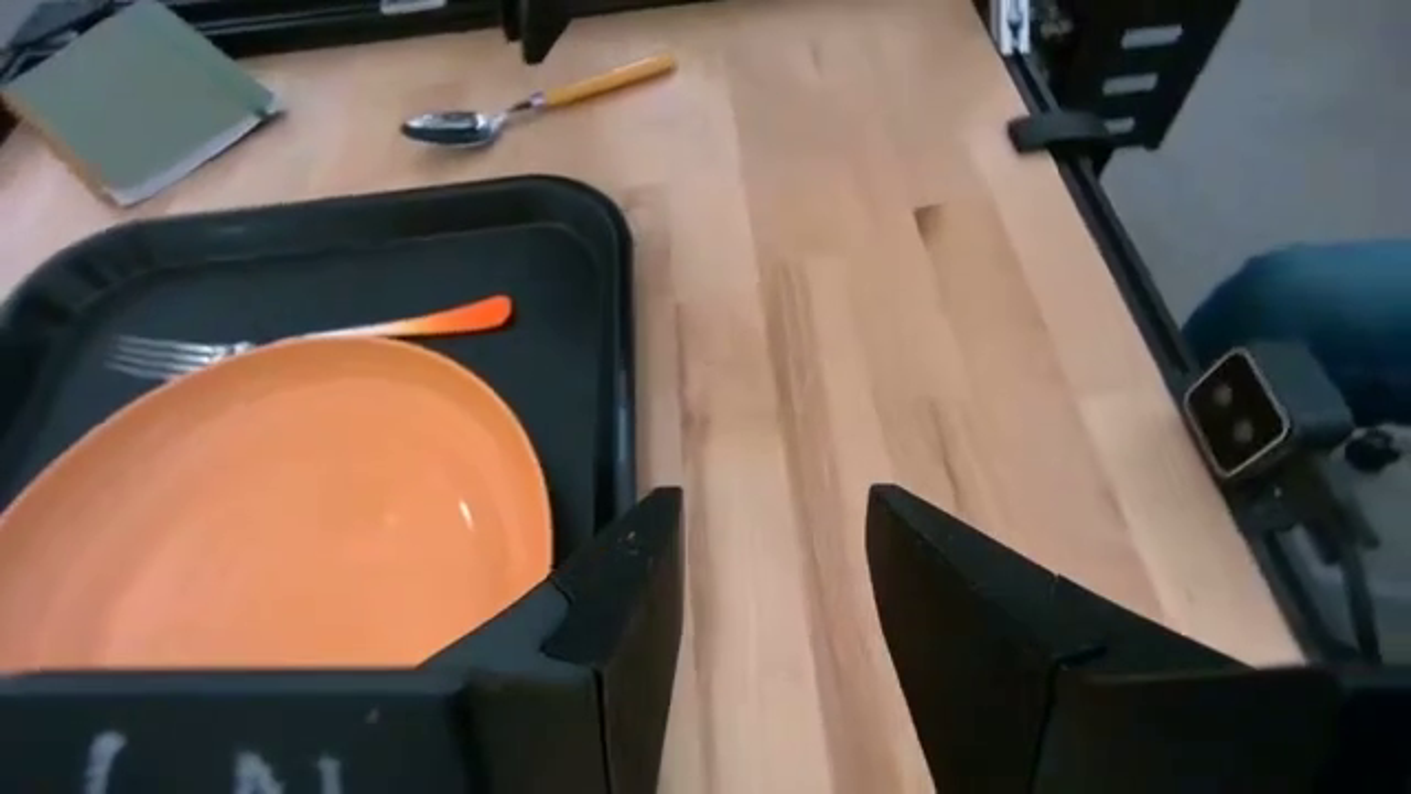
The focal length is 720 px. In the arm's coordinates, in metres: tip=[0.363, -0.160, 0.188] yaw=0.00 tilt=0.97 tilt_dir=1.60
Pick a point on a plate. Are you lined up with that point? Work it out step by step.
Plate: pixel (292, 519)
Going straight down, the gripper lands at: (764, 752)
Error right in the picture: about -0.211 m
Error up in the picture: about 0.097 m
Picture right, in the arm's axes = (cos(yaw), sin(yaw)) = (cos(0.00), sin(0.00)) = (1.000, 0.000)
Picture up, in the arm's axes = (-sin(yaw), cos(yaw)) = (0.000, 1.000)
Move = error right * picture right + error up * picture up = -0.211 * (1.000, 0.000) + 0.097 * (0.000, 1.000) = (-0.211, 0.097) m
New position = tip + move = (0.363, -0.160) + (-0.211, 0.097) = (0.152, -0.063) m
Length of the move = sqrt((-0.211)^2 + 0.097^2) = 0.232 m
Lined up (within 0.02 m)? 0.232 >= 0.02, so no
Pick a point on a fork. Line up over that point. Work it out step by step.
Fork: pixel (159, 360)
Going straight down, the gripper lands at: (764, 752)
Error right in the picture: about -0.322 m
Error up in the picture: about 0.196 m
Picture right, in the arm's axes = (cos(yaw), sin(yaw)) = (cos(0.00), sin(0.00)) = (1.000, 0.000)
Picture up, in the arm's axes = (-sin(yaw), cos(yaw)) = (0.000, 1.000)
Move = error right * picture right + error up * picture up = -0.322 * (1.000, 0.000) + 0.196 * (0.000, 1.000) = (-0.322, 0.196) m
New position = tip + move = (0.363, -0.160) + (-0.322, 0.196) = (0.041, 0.036) m
Length of the move = sqrt((-0.322)^2 + 0.196^2) = 0.377 m
Lined up before the move (within 0.02 m)? 0.377 >= 0.02, so no
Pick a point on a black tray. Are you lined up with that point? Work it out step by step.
Black tray: pixel (267, 274)
Going straight down, the gripper lands at: (764, 752)
Error right in the picture: about -0.281 m
Error up in the picture: about 0.256 m
Picture right, in the arm's axes = (cos(yaw), sin(yaw)) = (cos(0.00), sin(0.00)) = (1.000, 0.000)
Picture up, in the arm's axes = (-sin(yaw), cos(yaw)) = (0.000, 1.000)
Move = error right * picture right + error up * picture up = -0.281 * (1.000, 0.000) + 0.256 * (0.000, 1.000) = (-0.281, 0.256) m
New position = tip + move = (0.363, -0.160) + (-0.281, 0.256) = (0.082, 0.096) m
Length of the move = sqrt((-0.281)^2 + 0.256^2) = 0.380 m
Lined up (within 0.02 m)? 0.380 >= 0.02, so no
